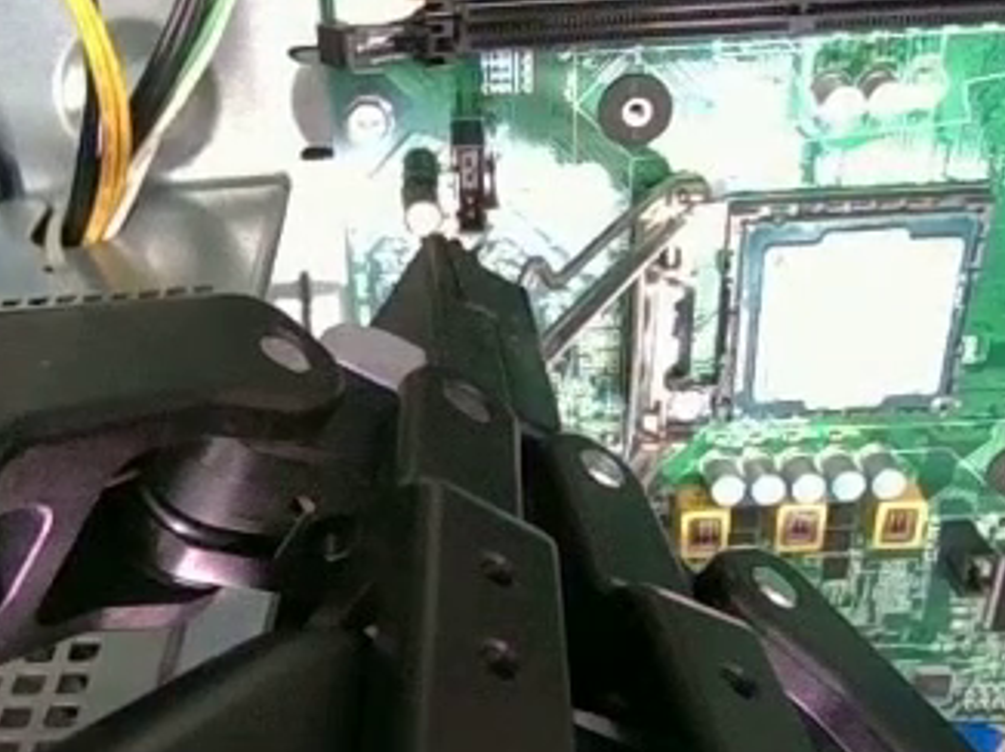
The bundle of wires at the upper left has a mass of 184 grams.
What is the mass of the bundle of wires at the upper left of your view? The bundle of wires has a mass of 184 grams.
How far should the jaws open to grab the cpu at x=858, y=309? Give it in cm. 3.8
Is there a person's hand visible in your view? No, there isn't.
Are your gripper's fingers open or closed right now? My gripper's fingers look closed, with the tips together.
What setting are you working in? Inside an open computer case, over a green motherboard
